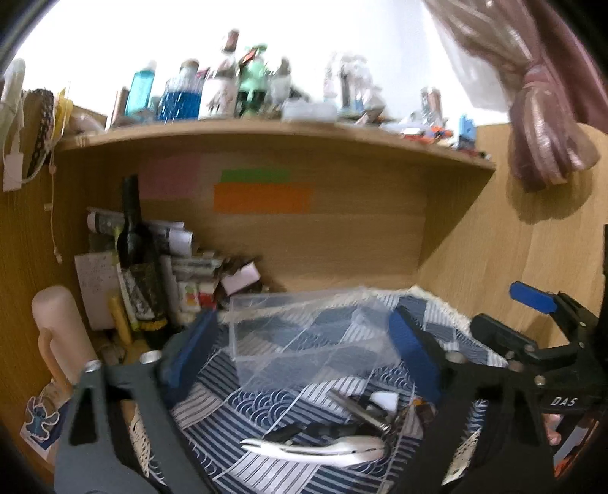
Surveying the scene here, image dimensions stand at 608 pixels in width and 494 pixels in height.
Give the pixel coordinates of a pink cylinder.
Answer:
(57, 327)

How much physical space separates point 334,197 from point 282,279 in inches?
8.67

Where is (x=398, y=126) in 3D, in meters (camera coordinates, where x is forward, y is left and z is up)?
(0.323, -0.153, 0.194)

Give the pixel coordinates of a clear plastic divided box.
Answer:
(308,334)

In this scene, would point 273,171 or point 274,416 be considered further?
point 273,171

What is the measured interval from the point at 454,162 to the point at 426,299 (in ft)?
1.068

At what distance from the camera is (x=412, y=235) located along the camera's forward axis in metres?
0.571

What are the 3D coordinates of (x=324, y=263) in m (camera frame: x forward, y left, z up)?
(0.545, -0.048, -0.041)

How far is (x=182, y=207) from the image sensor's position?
44.3 cm

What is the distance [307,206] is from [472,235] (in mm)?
368

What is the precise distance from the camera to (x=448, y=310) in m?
0.457

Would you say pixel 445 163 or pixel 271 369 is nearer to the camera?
pixel 271 369

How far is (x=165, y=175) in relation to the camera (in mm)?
415

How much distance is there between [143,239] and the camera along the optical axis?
0.944ft

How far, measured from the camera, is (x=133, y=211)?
0.895 feet

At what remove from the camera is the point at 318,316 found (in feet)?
1.531

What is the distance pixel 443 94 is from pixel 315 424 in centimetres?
76.7

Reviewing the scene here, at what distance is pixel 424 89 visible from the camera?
0.412 metres

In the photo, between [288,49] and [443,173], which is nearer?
[288,49]

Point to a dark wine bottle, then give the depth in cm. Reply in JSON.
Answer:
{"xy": [139, 258], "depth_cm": 27.9}
